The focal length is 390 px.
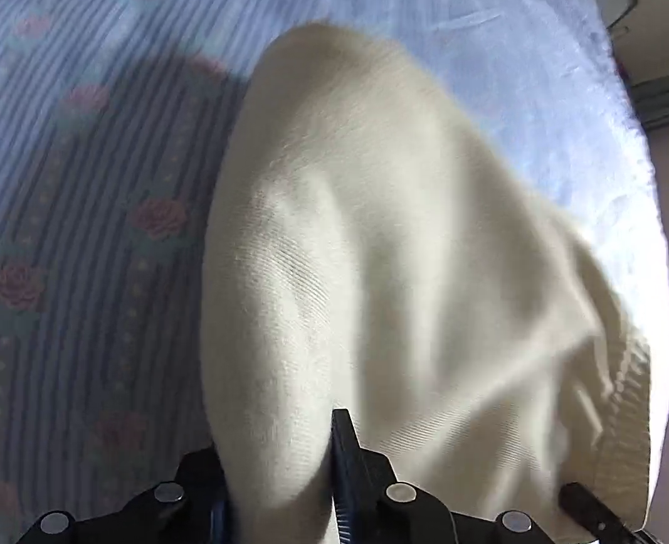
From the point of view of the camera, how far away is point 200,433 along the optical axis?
142 mm

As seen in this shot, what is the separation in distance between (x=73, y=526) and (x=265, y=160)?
10.1 cm

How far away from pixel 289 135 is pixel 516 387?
0.16m

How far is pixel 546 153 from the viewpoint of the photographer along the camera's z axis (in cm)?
33.3

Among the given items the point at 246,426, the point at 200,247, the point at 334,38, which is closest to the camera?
the point at 246,426

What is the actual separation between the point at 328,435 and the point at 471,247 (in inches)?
4.20

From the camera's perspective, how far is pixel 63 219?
0.413ft

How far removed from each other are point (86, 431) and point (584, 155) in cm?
55.9

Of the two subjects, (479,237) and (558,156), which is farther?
(558,156)

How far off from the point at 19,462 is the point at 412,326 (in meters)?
0.17

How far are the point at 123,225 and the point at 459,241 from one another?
0.457ft

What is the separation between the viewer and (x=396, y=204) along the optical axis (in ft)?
0.43

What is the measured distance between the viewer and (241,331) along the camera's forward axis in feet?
0.29

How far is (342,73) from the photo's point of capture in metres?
0.12

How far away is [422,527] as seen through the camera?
59mm

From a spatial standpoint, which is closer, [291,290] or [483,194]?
[291,290]

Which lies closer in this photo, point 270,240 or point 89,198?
point 270,240

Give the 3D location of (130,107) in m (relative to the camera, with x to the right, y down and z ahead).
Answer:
(-0.088, -0.078, 0.146)

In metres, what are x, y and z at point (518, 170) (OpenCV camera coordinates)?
(0.156, -0.089, 0.293)

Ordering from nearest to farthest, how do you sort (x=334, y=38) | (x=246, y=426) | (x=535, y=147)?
1. (x=246, y=426)
2. (x=334, y=38)
3. (x=535, y=147)

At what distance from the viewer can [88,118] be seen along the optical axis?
0.443 feet

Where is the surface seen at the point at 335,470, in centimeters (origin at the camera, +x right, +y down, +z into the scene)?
(0.1, 4.9, 8.8)

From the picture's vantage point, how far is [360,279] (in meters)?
0.12
